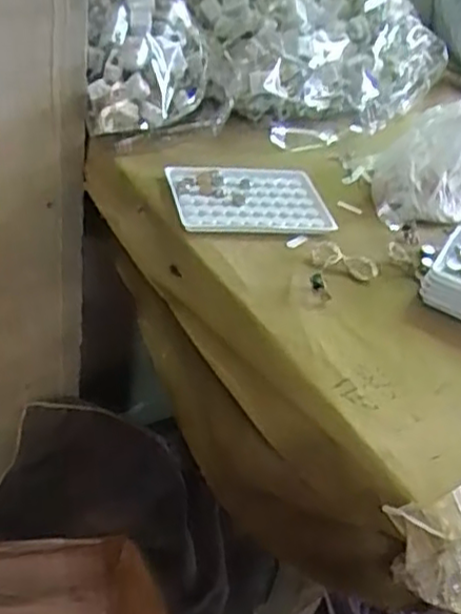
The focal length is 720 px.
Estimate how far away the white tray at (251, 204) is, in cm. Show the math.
Endpoints: (173, 200), (324, 203)
True span ≈ 12.8 cm
Span in pixels = √((324 - 173)² + (203 - 200)²) = 151 px
Distance = focal length × true span / span in pixels = 720 × 12.8 / 151 = 61.0 cm
